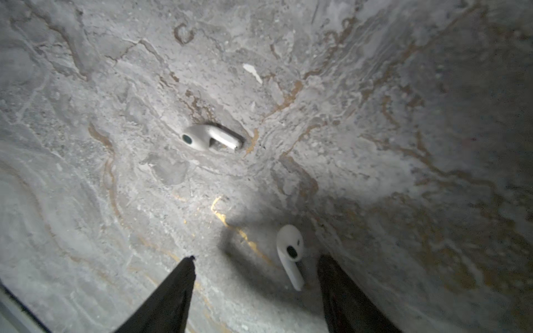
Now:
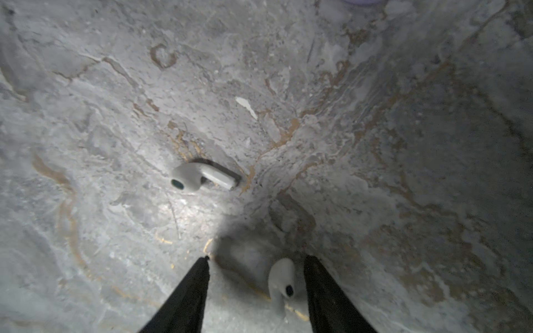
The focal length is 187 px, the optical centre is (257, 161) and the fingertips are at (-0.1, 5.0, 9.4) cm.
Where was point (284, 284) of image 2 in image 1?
[285, 246]
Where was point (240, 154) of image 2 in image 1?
[245, 118]
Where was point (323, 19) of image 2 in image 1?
out of view
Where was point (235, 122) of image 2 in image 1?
[242, 87]
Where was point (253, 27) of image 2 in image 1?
out of view
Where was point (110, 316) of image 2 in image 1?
[135, 261]
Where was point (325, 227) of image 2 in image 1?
[328, 191]
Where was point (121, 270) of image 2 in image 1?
[145, 221]
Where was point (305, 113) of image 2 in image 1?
[309, 74]
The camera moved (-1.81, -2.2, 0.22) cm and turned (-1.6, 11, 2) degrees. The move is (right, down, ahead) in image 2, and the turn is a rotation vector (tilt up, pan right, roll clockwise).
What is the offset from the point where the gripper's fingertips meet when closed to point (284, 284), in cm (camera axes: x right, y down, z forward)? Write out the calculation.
Same point in image 1: (285, 246)
Lens distortion: small
With the camera's turn undone = (285, 246) rotated by (1.6, -11, -2) degrees = (252, 238)
Shift in y = 238 − 284 = -46 px
Pixels from centre = 238 − 161 = 77 px
Depth = (focal length × move down − pixels from centre × move ahead) / shift = (187 × (-2.2) − 77 × 0.22) / (-46) = (-411.4 − 16.94) / (-46) = -428.34 / (-46) = 9.3 cm
Right of the camera ≈ 1.4 cm
Down from the camera ≈ 5.8 cm
Offset = (right, down, depth) − fingertips = (1.4, 5.8, 9.3) − (-0.1, 5.0, 9.4) = (1.5, 0.8, -0.1) cm
Is that point where the fingertips would close? yes
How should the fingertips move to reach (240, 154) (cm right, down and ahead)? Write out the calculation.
Same point in image 1: (245, 118)
Lens distortion: small
With the camera's turn undone = (245, 118) rotated by (1.6, -11, -2) degrees = (206, 112)
Shift in y = 112 − 154 = -42 px
Pixels from centre = 112 − 161 = -49 px
Depth = (focal length × move down − pixels from centre × move ahead) / shift = (187 × (-2.2) − (-49) × 0.22) / (-42) = (-411.4 − (-10.78)) / (-42) = -400.62 / (-42) = 9.5 cm
Right of the camera = (x − centre x) × depth / focal length = (240 − 257) × 9.5 / 187 = -0.9 cm
Down from the camera = (y − centre y) × depth / focal length = (154 − 161) × 9.5 / 187 = -0.4 cm
Offset = (right, down, depth) − fingertips = (-0.9, -0.4, 9.5) − (-0.1, 5.0, 9.4) = (-0.8, -5.4, 0.1) cm
Is that point where the fingertips would close? no
